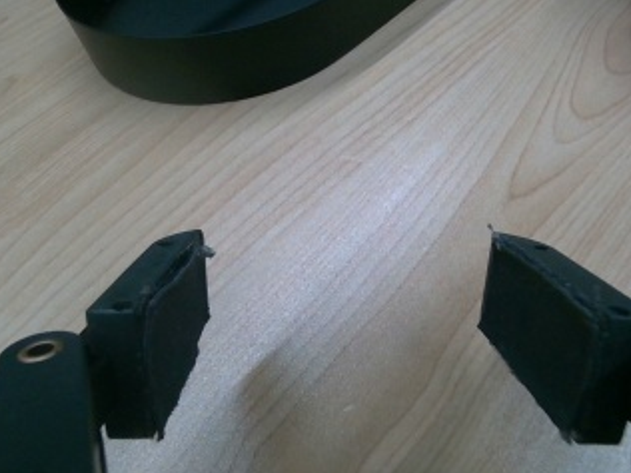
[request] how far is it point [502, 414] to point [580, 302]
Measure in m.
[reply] It comes to 0.052 m.
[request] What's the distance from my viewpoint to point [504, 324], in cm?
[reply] Point [504, 324] sits about 8.8 cm away.
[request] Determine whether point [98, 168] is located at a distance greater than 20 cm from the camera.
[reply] nope
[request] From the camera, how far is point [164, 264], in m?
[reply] Looks like 0.083 m.
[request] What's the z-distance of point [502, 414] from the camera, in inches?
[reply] 4.2 in or so.
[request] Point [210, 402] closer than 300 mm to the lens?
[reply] yep
